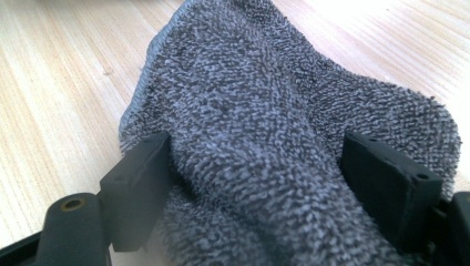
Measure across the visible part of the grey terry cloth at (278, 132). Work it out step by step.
True span ≈ 13.5 cm
Edges: (120, 132), (457, 132)
Span in the image = 457 - 120 = 337 px
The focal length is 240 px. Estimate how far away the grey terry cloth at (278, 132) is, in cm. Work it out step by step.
Depth = focal length · true span / span in the image = 240 · 13.5 / 337 = 9.6 cm
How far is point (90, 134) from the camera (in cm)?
11.7
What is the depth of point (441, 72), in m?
0.146
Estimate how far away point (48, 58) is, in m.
0.140
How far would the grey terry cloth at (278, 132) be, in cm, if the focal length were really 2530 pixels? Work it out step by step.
Depth = focal length · true span / span in the image = 2530 · 13.5 / 337 = 101.4 cm
